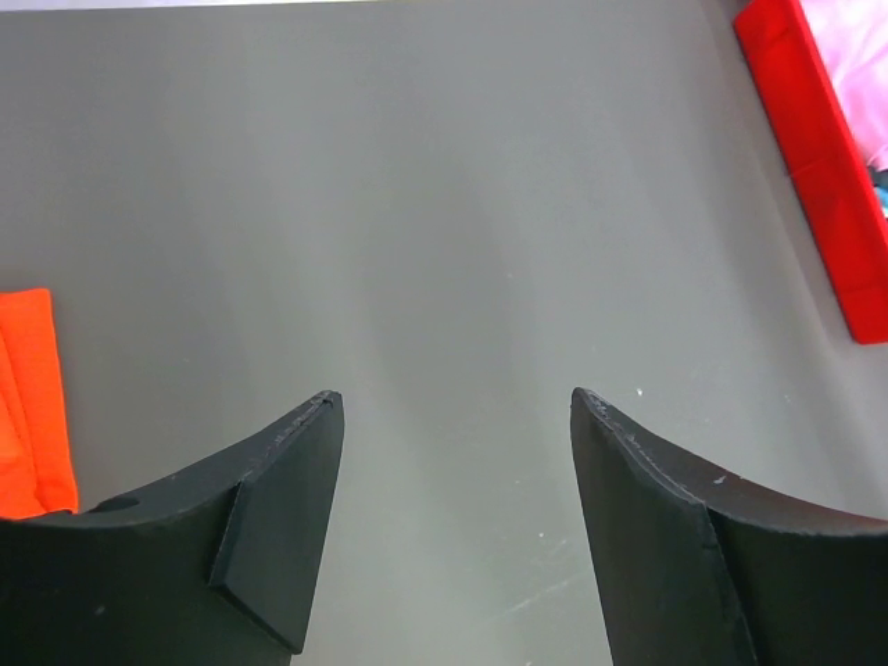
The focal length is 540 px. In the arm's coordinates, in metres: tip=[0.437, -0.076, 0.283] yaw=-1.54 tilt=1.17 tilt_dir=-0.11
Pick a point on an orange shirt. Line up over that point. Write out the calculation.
Orange shirt: at (31, 403)
Spot straight below the gripper: (339, 456)
Offset right in the image ≈ -0.185 m
Offset up in the image ≈ 0.025 m
Image right, in the arm's axes = (cos(yaw), sin(yaw)) = (cos(-1.54), sin(-1.54)) = (0.031, -1.000)
Image up, in the arm's axes = (-sin(yaw), cos(yaw)) = (1.000, 0.031)
Move = offset right × image right + offset up × image up = -0.185 × (0.031, -1.000) + 0.025 × (1.000, 0.031) = (0.019, 0.186) m
Target = tip + move = (0.437, -0.076) + (0.019, 0.186) = (0.456, 0.110) m
Distance to move = √(0.019² + 0.186²) = 0.187 m
Lined up before moving (within 0.02 m)? 0.187 ≥ 0.02, so no
